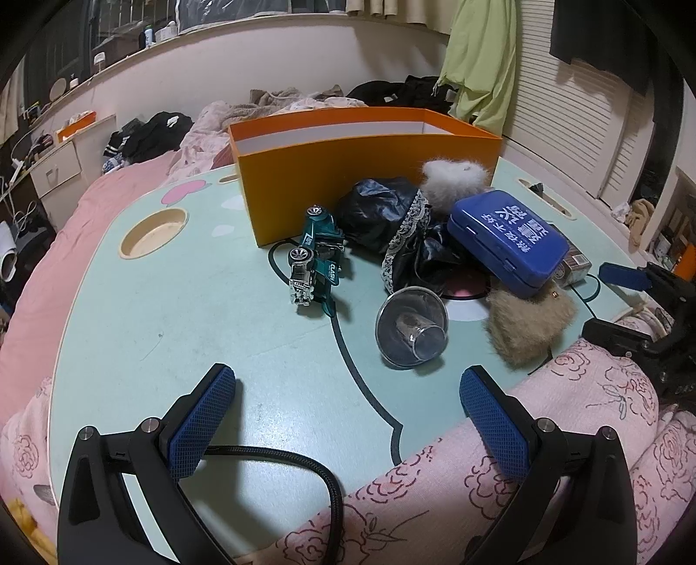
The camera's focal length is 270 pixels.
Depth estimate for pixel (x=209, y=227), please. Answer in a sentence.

From the lens, pixel (x=209, y=227) is about 19.6 centimeters away.

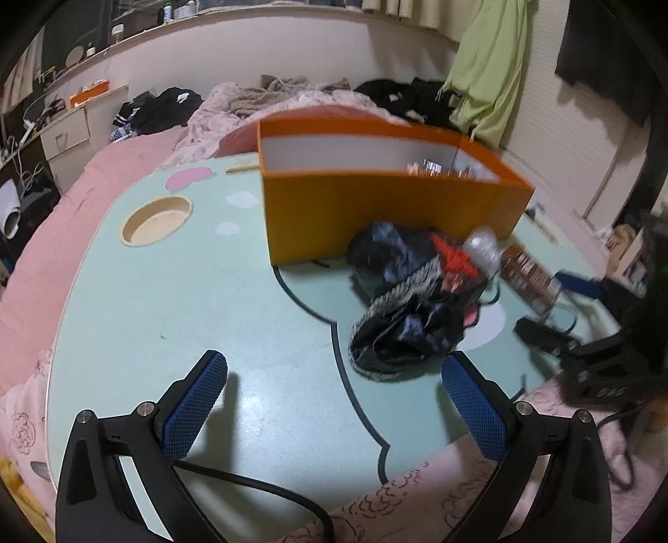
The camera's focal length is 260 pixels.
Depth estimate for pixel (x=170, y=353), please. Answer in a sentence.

From the lens, pixel (x=170, y=353) is about 13.0 centimeters away.

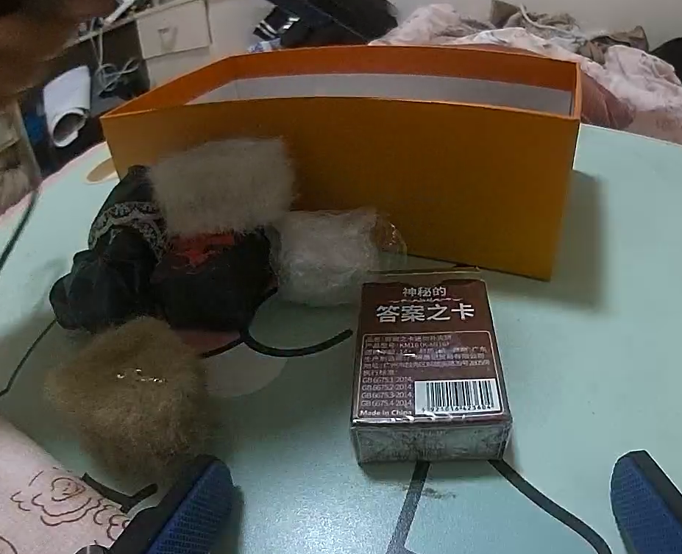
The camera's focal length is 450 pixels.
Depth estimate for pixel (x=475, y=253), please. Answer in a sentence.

From the lens, pixel (x=475, y=253) is about 17.5 centimeters away.

